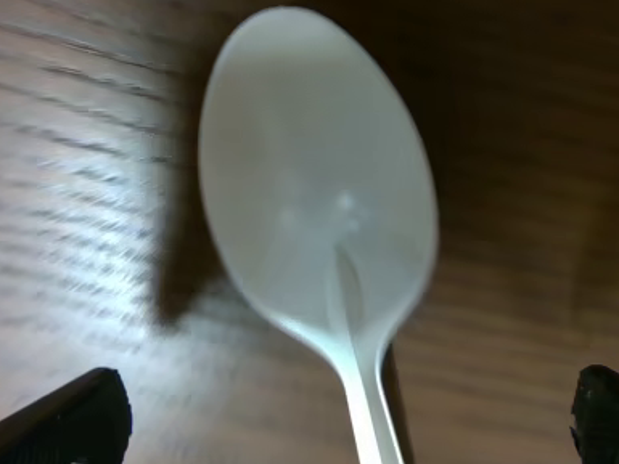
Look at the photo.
What depth does the camera see the surface at 349,42 at, in centimetres? A rough figure will do.

9 centimeters

Would you say the white spoon located at 319,188 or the surface at 34,440 is farther from the camera?

the white spoon located at 319,188

depth of the surface at 478,371
Use centimetres. A rough figure will do.

12 centimeters

What distance is there between the surface at 34,440 and the surface at 349,201, in centimetres? A rough figure will do.

6 centimeters

Quick sanity check: the surface at 349,201 more than 19 centimeters out from the camera? (yes/no)

no

How far away from the viewer does the surface at 470,153 sit, in centimetres? A rough figure will do.

10 centimeters

Estimate the true distance between the surface at 113,284 and the white spoon located at 319,188. Use centimetres. A rough figure will do.

5 centimeters

